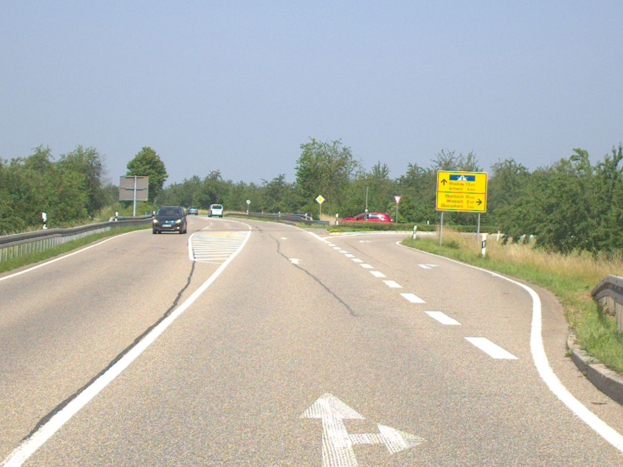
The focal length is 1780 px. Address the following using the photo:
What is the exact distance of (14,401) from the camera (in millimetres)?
13164

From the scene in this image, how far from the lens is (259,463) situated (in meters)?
10.3

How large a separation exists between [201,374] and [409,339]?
16.2ft

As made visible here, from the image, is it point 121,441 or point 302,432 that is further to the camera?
point 302,432

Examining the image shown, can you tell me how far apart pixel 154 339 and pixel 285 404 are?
5756mm

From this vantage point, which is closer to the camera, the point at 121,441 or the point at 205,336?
the point at 121,441

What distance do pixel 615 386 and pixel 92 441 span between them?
5768 mm

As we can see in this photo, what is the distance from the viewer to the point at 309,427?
39.3ft

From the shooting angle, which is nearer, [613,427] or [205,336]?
[613,427]

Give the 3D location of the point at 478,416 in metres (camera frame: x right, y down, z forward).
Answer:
(1.19, 1.31, 12.77)

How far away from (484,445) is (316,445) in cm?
110

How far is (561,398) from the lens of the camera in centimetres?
1423

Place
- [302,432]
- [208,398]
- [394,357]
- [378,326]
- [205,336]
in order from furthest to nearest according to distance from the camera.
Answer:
[378,326] → [205,336] → [394,357] → [208,398] → [302,432]

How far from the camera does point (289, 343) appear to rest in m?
19.1

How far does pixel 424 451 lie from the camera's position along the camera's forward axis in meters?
10.9

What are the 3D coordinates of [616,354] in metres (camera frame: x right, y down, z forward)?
(2.81, 1.11, 16.41)

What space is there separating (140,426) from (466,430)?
2194mm

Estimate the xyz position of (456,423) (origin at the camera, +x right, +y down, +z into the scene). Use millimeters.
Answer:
(1009, 1313, 12388)

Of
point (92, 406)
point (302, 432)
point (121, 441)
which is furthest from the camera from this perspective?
point (92, 406)

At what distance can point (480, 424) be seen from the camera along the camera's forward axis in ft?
40.5

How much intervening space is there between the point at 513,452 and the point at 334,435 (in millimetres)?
1265

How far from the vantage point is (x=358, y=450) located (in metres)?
10.9

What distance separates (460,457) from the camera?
10.7 meters
